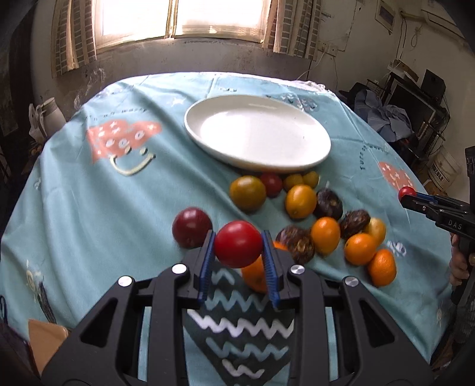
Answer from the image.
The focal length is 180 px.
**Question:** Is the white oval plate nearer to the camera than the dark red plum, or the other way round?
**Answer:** the dark red plum

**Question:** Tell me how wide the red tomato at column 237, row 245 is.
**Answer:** 30 millimetres

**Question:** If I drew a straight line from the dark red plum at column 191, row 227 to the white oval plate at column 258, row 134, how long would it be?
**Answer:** 221 millimetres

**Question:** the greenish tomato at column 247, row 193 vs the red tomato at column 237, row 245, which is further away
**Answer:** the greenish tomato

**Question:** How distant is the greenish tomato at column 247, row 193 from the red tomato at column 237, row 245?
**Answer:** 98 millimetres

